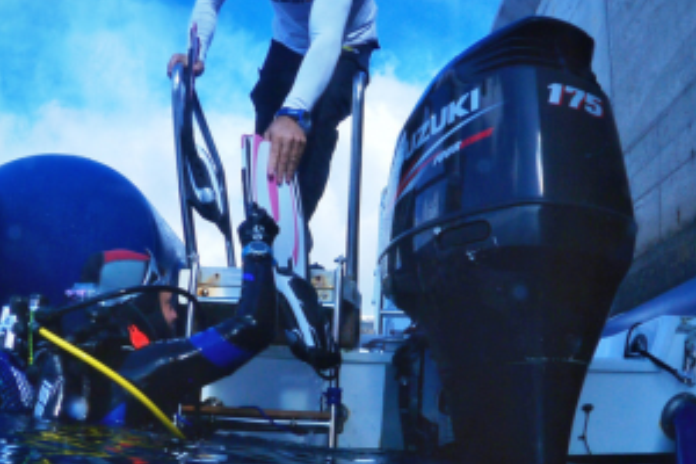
Q: check: width of the outboard motor at (509, 233) < 0.24m? Reply YES or NO.
A: NO
Q: Let me know the depth of the scuba diver at (133, 339). Tell me briefly.
A: Depth: 2.25m.
Q: Give me the range from the camera to the yellow regulator hose at (114, 379). Tell me briefly.
A: It's roughly 1.89m from the lens.
Q: Estimate the real-world distance between the yellow regulator hose at (114, 379) and the scuba diver at (133, 339). Tell me briefly.
A: Best guess: 0.37m.
